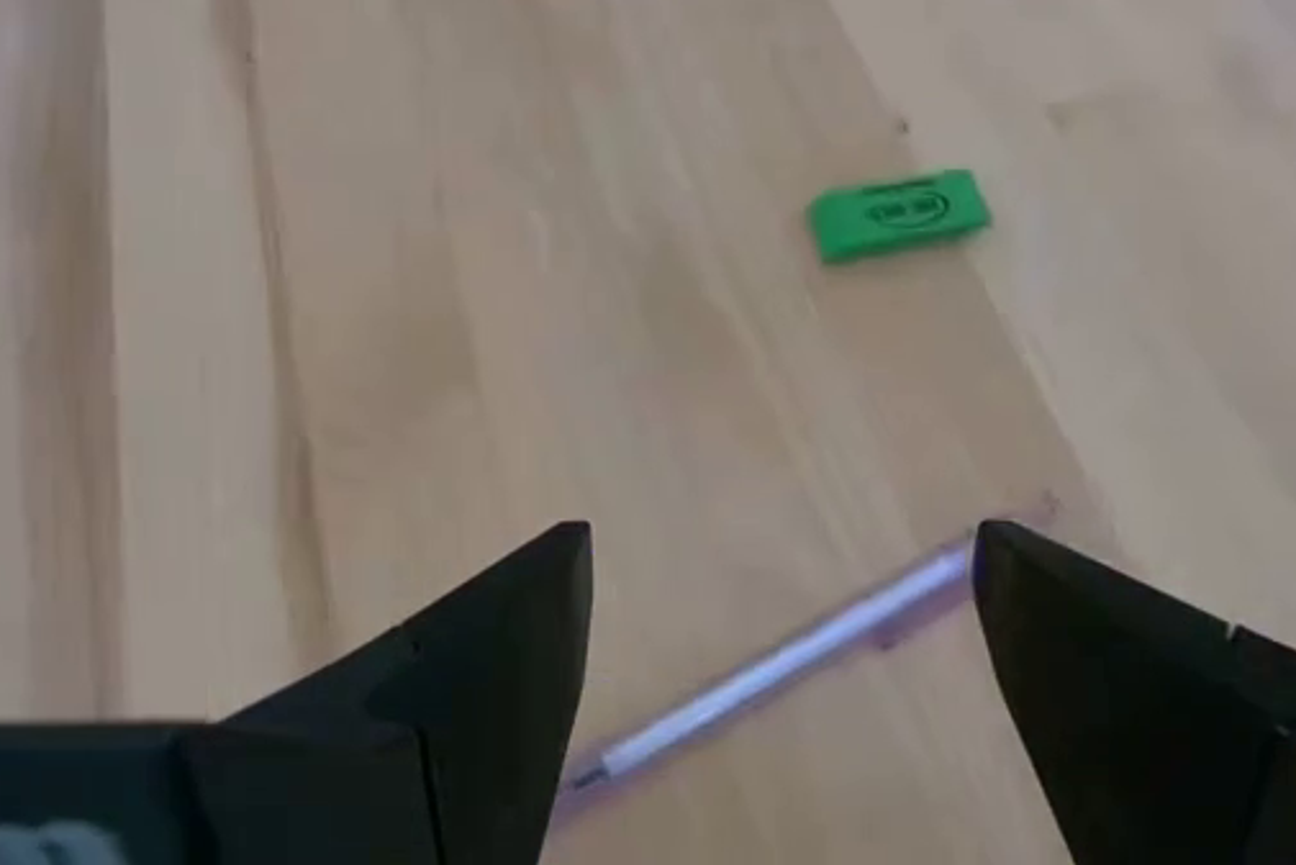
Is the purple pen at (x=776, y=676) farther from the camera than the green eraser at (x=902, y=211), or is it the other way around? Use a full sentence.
Between the purple pen at (x=776, y=676) and the green eraser at (x=902, y=211), the more distant from the lens is the green eraser.
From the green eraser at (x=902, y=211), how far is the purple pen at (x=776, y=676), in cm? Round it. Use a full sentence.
The green eraser at (x=902, y=211) and the purple pen at (x=776, y=676) sit about 13 cm from each other.
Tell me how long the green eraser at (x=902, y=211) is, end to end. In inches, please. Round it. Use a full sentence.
The physical length of the green eraser at (x=902, y=211) comes to roughly 2 in.
